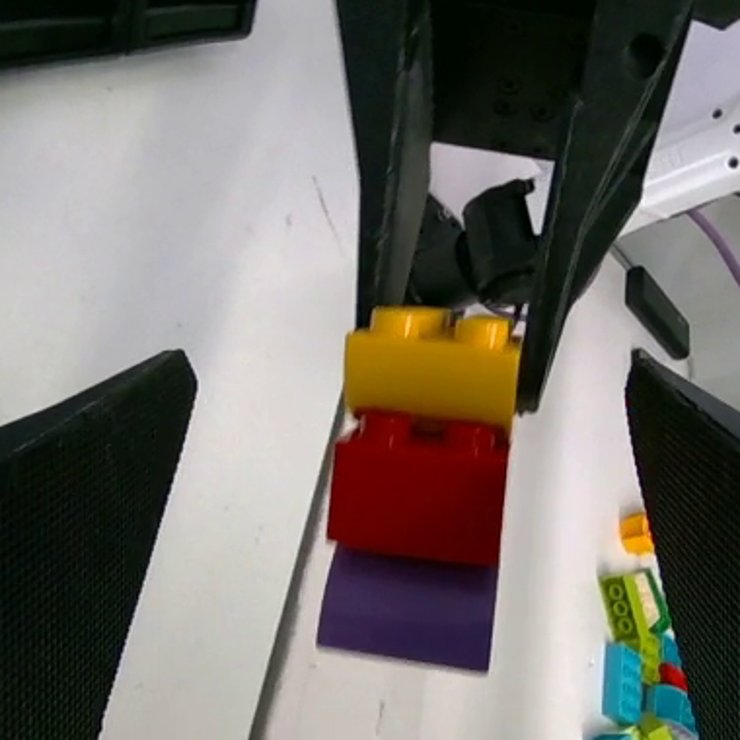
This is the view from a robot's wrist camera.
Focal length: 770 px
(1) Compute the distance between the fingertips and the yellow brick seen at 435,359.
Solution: Distance is 1.2 cm.
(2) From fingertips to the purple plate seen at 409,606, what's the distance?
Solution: About 4.3 cm.
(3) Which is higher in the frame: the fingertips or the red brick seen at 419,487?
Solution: The fingertips are higher in the frame.
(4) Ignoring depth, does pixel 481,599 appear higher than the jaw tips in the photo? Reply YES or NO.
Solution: NO.
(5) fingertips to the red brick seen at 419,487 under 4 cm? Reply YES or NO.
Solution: YES
